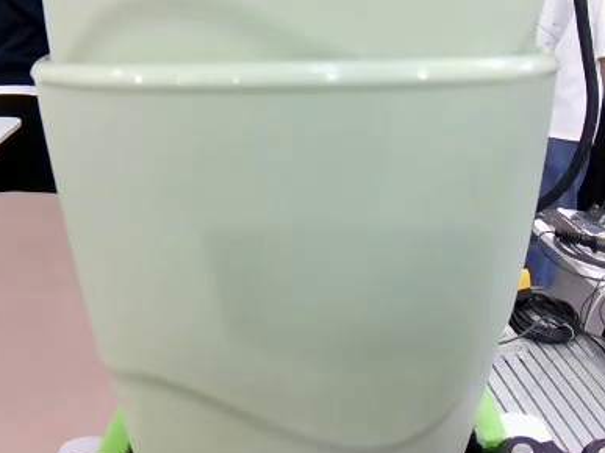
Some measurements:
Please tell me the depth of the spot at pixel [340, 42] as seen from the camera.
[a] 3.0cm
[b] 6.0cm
b
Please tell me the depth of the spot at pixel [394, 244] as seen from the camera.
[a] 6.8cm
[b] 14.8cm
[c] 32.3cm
a
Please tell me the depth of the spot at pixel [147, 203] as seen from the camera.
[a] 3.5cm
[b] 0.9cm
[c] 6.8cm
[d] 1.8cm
c
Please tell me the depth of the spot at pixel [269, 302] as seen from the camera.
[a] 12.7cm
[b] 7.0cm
b
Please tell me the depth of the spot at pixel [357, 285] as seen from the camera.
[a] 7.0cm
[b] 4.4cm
a
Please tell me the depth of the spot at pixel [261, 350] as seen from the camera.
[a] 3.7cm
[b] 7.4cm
b
